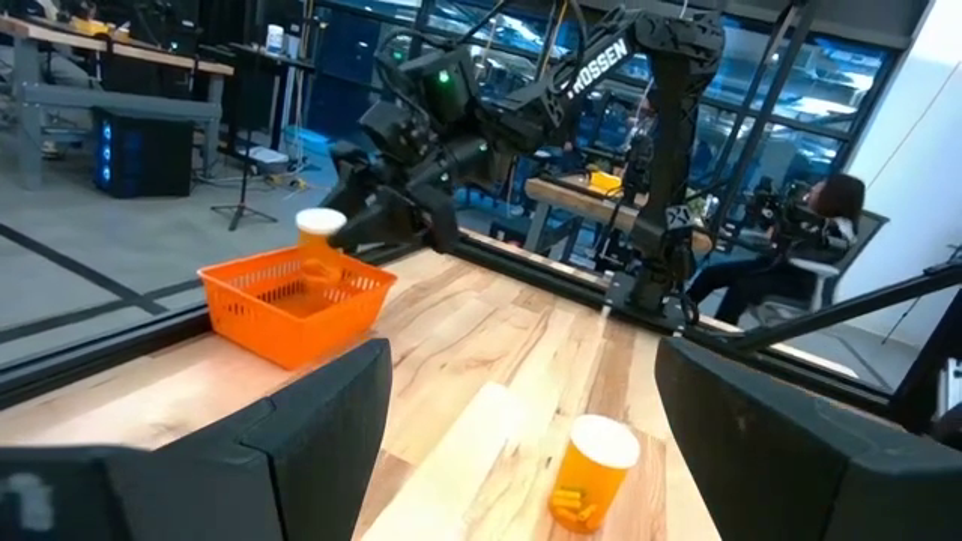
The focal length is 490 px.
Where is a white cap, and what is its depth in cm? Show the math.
Position in the image: (319, 220)
Opposite edges: (296, 222), (344, 222)
Apparent size = 344 - 296 = 48 px
True size ≈ 4.4 cm
Distance = focal length * true size / apparent size = 490 * 4.4 / 48 = 44.9 cm
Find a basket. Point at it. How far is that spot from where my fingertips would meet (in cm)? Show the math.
Where the fingertips would meet: at (529, 360), depth ≈ 11.0 cm
Basket: at (295, 322), depth ≈ 37.4 cm
Ahead = object depth - fingertip depth = 37.4 - 11.0 = 26.4 cm
Right of the fingertips ≈ -15.6 cm
Down from the fingertips ≈ 1.7 cm
Straight-line distance = sqrt(ahead^2 + right^2 + down^2) = sqrt(26.4^2 + (-15.6)^2 + 1.7^2) = 30.7 cm
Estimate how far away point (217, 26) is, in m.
3.016
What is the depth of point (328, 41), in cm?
394.9
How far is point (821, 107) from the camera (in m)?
3.221
